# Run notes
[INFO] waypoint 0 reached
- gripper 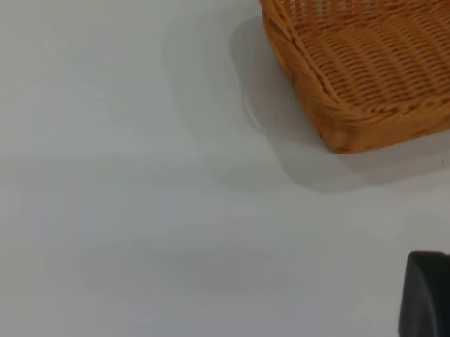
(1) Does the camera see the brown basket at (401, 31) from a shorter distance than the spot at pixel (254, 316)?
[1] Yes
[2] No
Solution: 2
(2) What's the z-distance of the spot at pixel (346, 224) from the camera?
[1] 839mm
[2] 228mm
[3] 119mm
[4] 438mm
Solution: 4
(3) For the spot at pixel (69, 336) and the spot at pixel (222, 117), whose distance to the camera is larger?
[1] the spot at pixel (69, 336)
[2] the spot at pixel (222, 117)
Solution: 2
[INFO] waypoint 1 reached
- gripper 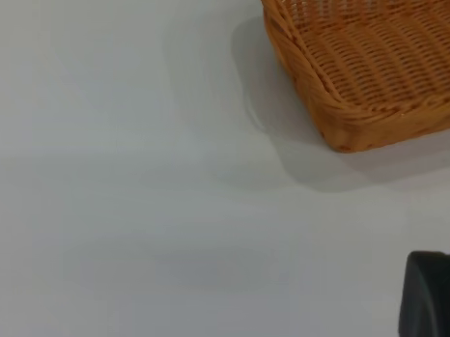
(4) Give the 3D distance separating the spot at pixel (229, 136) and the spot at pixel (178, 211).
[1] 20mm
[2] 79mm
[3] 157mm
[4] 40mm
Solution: 2
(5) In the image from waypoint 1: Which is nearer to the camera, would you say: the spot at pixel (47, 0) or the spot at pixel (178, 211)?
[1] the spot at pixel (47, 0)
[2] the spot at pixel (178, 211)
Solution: 2
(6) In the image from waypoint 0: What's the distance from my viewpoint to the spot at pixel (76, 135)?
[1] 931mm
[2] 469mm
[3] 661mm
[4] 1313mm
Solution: 2
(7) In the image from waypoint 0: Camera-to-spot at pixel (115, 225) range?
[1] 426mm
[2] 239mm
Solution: 1
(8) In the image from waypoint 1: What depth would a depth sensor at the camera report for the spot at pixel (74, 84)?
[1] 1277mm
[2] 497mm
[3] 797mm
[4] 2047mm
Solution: 2
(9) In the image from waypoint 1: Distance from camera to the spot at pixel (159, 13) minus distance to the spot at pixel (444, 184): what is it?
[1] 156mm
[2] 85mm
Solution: 2
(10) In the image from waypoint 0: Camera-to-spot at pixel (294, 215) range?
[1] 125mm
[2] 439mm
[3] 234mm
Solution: 2
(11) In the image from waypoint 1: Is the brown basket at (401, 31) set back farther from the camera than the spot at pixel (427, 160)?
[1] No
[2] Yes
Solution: 2
